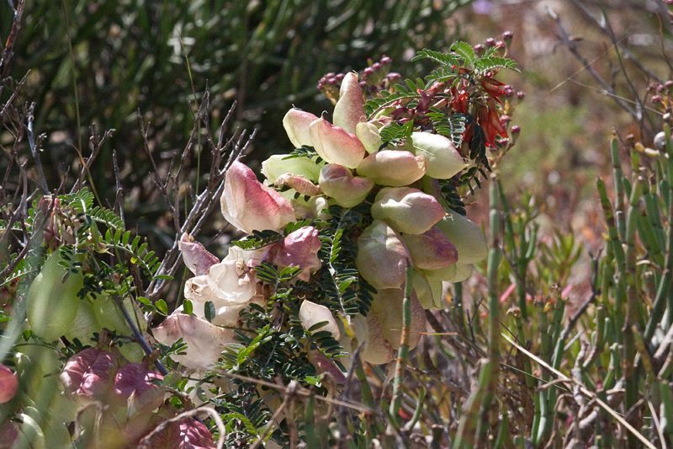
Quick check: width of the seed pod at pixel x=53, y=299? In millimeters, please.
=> 26 mm
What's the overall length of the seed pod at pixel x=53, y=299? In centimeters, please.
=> 4.6 cm
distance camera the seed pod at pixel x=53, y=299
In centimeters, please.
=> 49.9 cm
